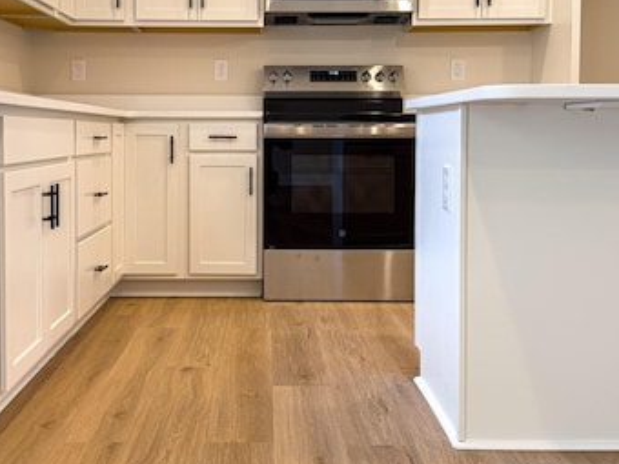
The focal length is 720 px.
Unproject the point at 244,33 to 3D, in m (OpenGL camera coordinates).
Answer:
(-0.35, 1.07, -3.76)

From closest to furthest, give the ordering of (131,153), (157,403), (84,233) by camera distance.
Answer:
(157,403)
(84,233)
(131,153)

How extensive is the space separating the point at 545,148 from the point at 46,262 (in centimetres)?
148

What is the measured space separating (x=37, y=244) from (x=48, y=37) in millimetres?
2020

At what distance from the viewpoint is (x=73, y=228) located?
252cm

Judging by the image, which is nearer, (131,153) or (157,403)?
(157,403)

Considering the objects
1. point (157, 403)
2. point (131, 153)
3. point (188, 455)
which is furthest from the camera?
point (131, 153)

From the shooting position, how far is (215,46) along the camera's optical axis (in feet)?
12.4

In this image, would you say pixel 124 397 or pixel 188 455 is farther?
pixel 124 397

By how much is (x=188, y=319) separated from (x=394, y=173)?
1.18m

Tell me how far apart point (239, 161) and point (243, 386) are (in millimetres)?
1427

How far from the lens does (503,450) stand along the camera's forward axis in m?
1.89

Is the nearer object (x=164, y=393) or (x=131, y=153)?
(x=164, y=393)

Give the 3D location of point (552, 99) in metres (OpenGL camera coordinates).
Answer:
(0.53, 0.29, -1.60)

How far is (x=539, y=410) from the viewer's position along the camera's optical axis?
1.90 metres

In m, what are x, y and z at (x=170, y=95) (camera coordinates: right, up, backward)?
(-0.75, 0.73, -3.76)

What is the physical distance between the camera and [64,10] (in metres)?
3.23

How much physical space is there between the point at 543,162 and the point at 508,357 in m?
0.50

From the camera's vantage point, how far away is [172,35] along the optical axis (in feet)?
12.3

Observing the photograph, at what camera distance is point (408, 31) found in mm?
3785

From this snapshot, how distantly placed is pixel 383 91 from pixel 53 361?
2.12 m

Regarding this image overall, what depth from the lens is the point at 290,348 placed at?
2701 mm

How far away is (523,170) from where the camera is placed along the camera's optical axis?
1.82 meters
